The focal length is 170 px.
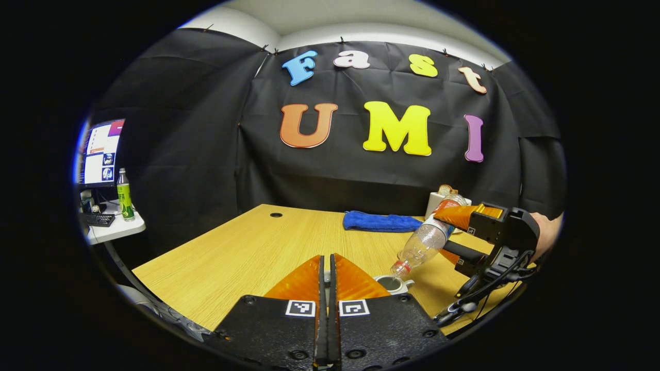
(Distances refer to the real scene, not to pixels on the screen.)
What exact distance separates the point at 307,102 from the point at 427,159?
2.334 feet

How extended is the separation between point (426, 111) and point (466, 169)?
395 millimetres

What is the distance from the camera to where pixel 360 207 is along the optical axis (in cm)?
76.0

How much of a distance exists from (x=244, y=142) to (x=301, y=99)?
16.73 inches

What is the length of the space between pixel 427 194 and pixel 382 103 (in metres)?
0.552

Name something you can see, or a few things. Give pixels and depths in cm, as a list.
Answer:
- blue cloth (380,222): 59.2 cm
- toaster (435,202): 60.5 cm

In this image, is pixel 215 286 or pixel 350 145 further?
pixel 350 145

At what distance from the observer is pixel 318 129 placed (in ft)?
2.532

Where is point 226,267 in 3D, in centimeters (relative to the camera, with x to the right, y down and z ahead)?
(-22.2, 19.0, 26.8)

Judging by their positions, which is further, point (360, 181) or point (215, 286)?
point (360, 181)

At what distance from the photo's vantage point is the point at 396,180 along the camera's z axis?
0.706m

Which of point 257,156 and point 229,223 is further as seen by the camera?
point 257,156

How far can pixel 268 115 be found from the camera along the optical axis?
791mm

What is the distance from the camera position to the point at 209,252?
11.90 inches

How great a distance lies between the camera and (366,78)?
0.700m

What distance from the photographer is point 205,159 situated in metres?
0.640

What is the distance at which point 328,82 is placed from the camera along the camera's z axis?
755 millimetres

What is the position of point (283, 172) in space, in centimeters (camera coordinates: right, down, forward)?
(-22.8, -9.7, 80.2)
